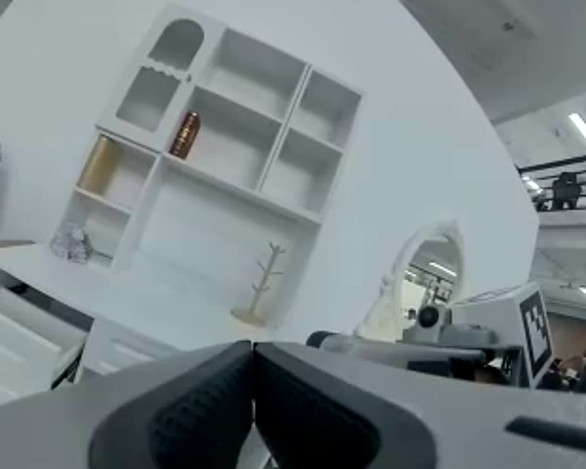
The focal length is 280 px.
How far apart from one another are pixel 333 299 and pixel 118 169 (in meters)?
1.241

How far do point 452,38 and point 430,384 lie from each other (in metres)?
3.981

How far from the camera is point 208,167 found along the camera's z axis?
4.170ft

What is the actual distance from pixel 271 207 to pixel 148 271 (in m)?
0.638

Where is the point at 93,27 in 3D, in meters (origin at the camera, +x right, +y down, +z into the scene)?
(-1.037, -1.106, 1.056)

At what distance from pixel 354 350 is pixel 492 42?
4547 mm

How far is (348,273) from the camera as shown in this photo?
149.7 centimetres

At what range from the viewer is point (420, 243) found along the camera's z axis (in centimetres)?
160.0

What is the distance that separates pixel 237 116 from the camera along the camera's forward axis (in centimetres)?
118.8

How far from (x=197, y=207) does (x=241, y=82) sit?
26.47 inches

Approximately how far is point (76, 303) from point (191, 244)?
677mm

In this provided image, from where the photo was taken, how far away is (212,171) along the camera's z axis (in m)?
1.277

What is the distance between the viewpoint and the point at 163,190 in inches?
47.60

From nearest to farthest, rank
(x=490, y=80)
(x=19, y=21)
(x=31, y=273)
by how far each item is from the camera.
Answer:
1. (x=31, y=273)
2. (x=19, y=21)
3. (x=490, y=80)

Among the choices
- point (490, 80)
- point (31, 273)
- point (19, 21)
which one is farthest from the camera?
point (490, 80)

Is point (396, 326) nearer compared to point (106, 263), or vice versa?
point (106, 263)

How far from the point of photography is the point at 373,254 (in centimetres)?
153.8

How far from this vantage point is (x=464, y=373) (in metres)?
0.154

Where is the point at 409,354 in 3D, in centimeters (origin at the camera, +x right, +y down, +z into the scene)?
(6.4, 6.5, 14.9)

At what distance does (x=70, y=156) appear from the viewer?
3.526 ft

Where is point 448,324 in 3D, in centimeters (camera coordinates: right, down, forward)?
(12.1, 7.0, 21.0)

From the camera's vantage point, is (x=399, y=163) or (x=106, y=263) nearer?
(x=106, y=263)
